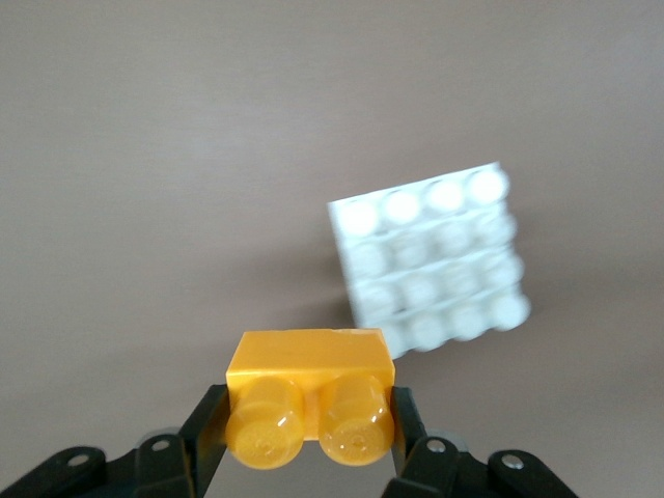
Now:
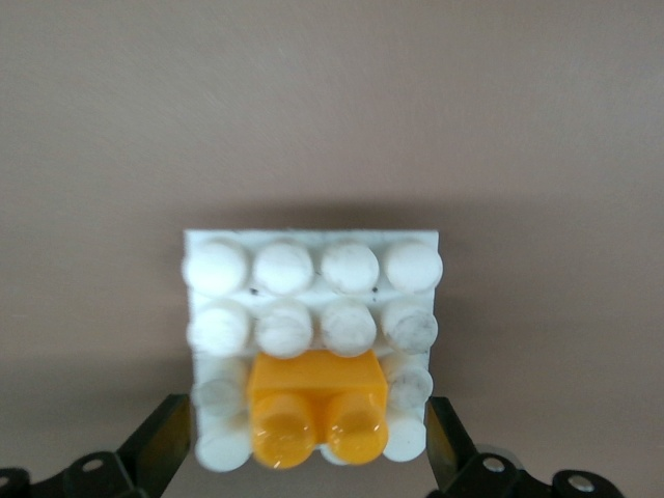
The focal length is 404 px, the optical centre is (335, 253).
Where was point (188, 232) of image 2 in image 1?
[330, 203]
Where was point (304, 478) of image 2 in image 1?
[434, 372]
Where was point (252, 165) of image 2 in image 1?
[366, 151]
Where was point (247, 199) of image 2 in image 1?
[366, 174]
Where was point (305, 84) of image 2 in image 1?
[392, 92]
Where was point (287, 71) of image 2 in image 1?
[379, 86]
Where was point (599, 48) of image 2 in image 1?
[580, 27]
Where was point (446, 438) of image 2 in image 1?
on the gripper
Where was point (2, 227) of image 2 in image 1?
[216, 222]
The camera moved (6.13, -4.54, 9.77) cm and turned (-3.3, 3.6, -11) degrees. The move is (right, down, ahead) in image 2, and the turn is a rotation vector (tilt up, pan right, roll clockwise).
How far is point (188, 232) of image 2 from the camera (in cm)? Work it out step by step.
In image 1: (330, 203)
Lens distortion: small
Without the rotation = (330, 203) rotated by (3.3, -3.6, 11) degrees = (317, 177)
Shift in x = 317 - 188 = 129 px
Pixels from centre = 317 - 335 = -18 px
Depth = (focal length * move right - pixels from centre * move ahead) / shift = (404 * 6.13 - (-18) * 9.77) / 129 = (2476.52 - (-175.86)) / 129 = 2652.38 / 129 = 20.6 cm
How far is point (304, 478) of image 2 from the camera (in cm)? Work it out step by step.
In image 1: (434, 372)
Lens distortion: small
Without the rotation = (434, 372) rotated by (3.3, -3.6, 11) degrees = (385, 360)
Shift in y = 360 - 478 = -118 px
Pixels from centre = 360 - 253 = 107 px
Depth = (focal length * move down - pixels from centre * move ahead) / shift = (404 * (-4.54) - 107 * 9.77) / (-118) = (-1834.16 - 1045.39) / (-118) = -2879.55 / (-118) = 24.4 cm
